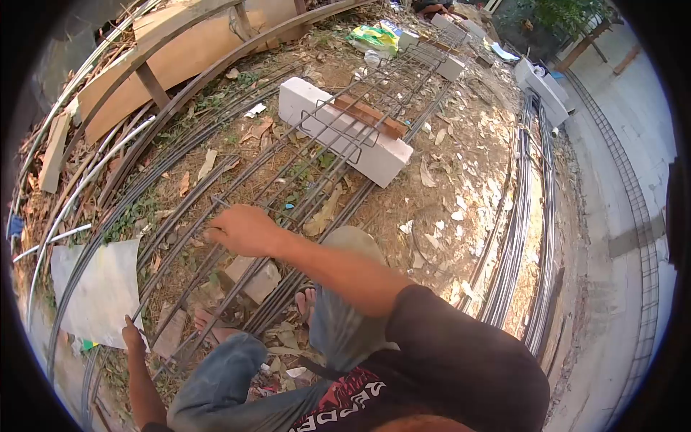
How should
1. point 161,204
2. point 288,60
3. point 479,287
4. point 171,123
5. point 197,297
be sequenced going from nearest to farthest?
1. point 197,297
2. point 161,204
3. point 171,123
4. point 479,287
5. point 288,60

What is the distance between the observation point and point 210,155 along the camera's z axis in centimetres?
75.4

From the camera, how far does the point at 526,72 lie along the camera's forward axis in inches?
77.39

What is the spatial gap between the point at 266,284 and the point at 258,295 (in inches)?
1.87

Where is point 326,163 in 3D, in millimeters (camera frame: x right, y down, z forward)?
(-74, -206, 905)

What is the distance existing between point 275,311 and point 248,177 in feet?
1.636

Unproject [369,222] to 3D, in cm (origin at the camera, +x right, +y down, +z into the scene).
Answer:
(9.7, 4.0, 87.5)

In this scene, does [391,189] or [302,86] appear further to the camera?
[391,189]

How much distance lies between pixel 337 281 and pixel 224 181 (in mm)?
653

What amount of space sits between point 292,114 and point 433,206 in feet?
2.488

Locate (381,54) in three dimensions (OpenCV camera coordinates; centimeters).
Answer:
(26.0, -112.7, 126.7)

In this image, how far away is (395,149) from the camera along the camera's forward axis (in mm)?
775

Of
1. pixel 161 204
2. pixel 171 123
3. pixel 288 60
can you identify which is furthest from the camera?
pixel 288 60

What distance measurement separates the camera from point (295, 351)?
0.616 metres

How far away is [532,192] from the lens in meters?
1.271

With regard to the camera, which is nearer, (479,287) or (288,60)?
(479,287)

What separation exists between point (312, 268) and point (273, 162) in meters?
0.631

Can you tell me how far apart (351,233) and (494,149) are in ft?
4.946

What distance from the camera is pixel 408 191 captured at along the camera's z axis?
97.9cm

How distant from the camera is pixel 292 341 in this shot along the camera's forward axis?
0.648m

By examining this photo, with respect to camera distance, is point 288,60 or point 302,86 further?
point 288,60

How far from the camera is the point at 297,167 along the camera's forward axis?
85.5cm

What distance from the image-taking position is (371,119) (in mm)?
731
